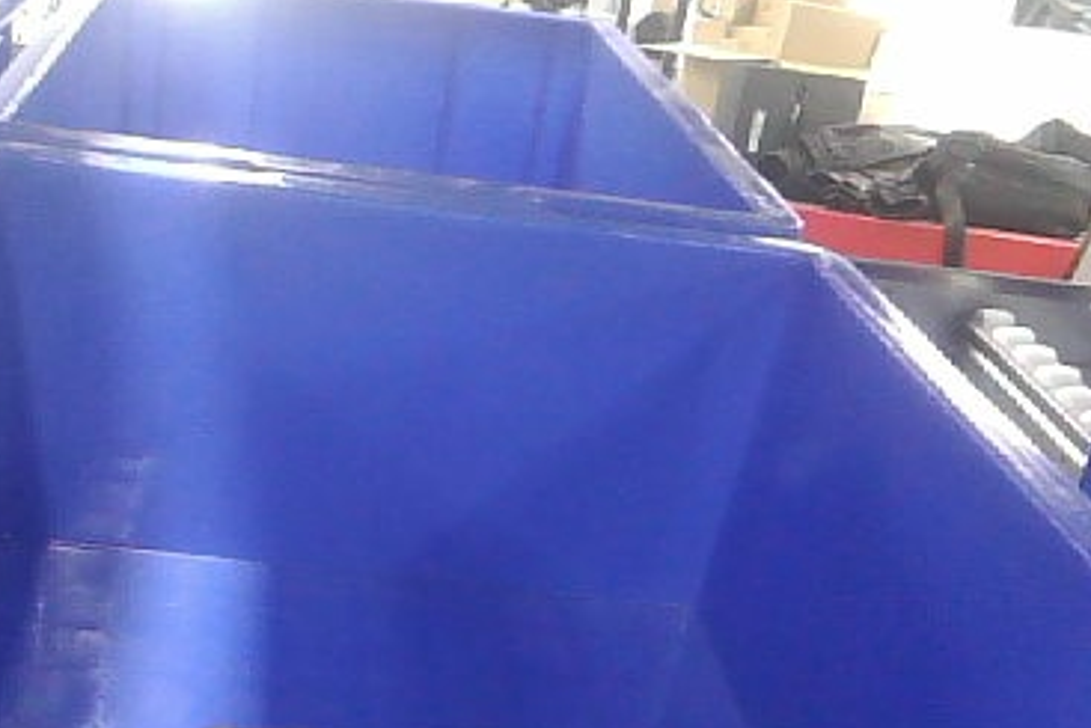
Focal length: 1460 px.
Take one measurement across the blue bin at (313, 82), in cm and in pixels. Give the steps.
Physical size ≈ 33.1 cm
Edge pixels: (32, 47), (713, 132)
Apparent size = √((713 - 32)² + (132 - 47)²) = 686 px
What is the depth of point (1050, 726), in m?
0.370
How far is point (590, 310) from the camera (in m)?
0.576
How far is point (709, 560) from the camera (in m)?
0.624
